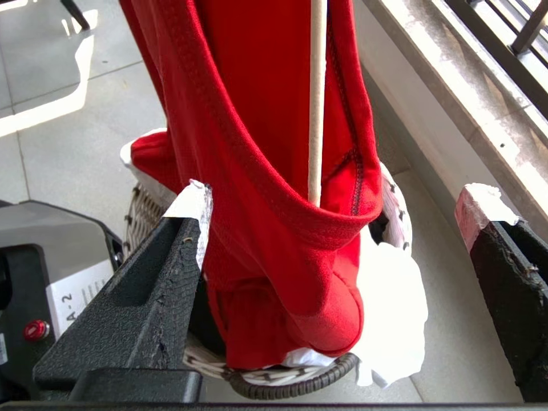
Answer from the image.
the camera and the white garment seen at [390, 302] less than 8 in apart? No
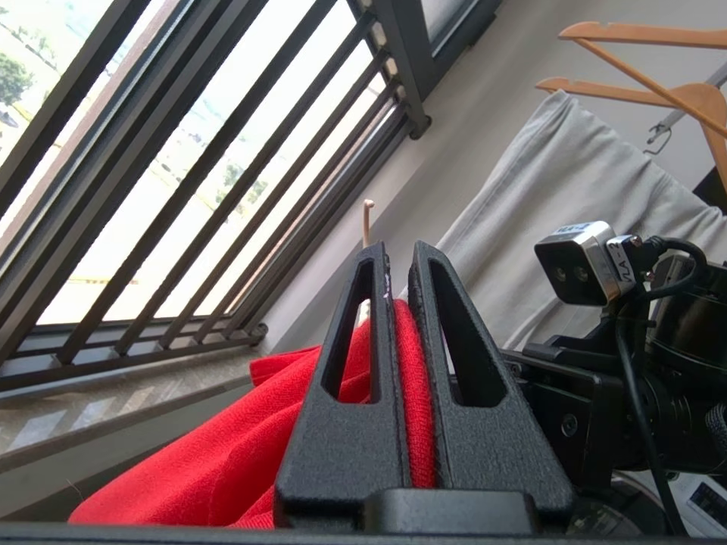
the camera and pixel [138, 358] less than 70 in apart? Yes
